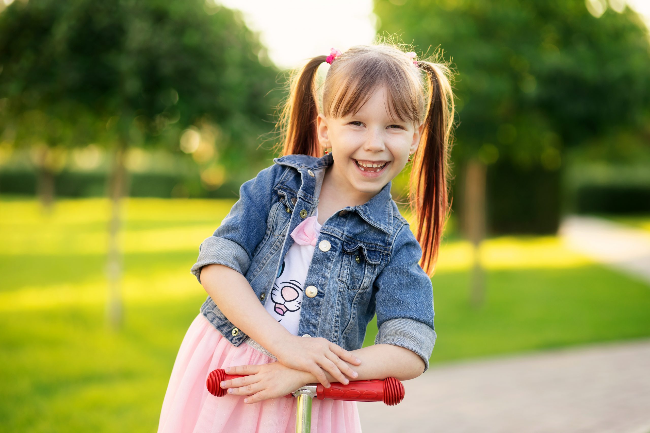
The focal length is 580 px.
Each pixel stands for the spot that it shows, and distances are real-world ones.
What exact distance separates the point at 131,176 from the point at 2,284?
75.2 ft

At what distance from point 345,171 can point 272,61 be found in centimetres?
436

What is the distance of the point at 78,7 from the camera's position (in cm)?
455

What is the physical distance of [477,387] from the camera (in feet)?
15.8

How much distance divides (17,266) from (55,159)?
34.2 ft

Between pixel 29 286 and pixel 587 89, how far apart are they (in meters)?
7.76

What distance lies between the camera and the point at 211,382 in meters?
1.35

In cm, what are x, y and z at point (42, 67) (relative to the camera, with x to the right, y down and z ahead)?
(-230, -121, 470)

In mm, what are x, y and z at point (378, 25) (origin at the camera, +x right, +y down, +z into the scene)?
(556, -1998, 6043)

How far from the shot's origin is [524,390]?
4699mm

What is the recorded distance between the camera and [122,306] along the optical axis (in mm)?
7027

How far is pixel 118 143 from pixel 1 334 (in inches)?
87.1

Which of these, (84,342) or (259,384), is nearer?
(259,384)

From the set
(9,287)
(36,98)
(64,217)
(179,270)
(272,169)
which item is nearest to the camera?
(272,169)

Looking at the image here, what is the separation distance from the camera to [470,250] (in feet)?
42.2

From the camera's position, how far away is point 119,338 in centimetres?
584

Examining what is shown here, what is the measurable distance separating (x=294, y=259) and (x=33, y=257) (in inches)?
437

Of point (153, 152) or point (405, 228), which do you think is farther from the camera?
point (153, 152)

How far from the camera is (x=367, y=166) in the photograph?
152cm

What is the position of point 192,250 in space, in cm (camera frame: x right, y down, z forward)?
(-301, 78, 1311)

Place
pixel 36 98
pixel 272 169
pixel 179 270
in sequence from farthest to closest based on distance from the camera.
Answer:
pixel 179 270 → pixel 36 98 → pixel 272 169

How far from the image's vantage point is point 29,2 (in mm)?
4723

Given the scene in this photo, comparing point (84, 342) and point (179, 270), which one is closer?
point (84, 342)
